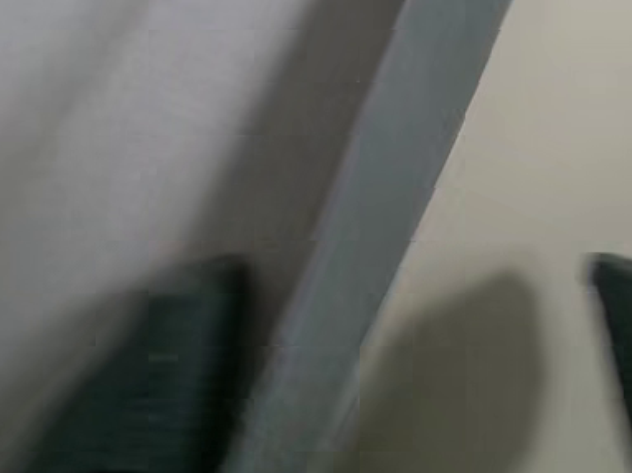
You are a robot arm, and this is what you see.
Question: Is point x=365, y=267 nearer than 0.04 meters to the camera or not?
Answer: No

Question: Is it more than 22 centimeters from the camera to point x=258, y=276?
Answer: No

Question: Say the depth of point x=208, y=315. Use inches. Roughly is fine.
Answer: About 3 inches

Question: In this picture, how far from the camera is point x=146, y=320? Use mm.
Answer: About 74 millimeters

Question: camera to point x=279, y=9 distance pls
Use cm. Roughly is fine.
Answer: About 13 centimeters

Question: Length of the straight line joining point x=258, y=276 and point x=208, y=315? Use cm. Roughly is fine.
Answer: About 3 centimeters

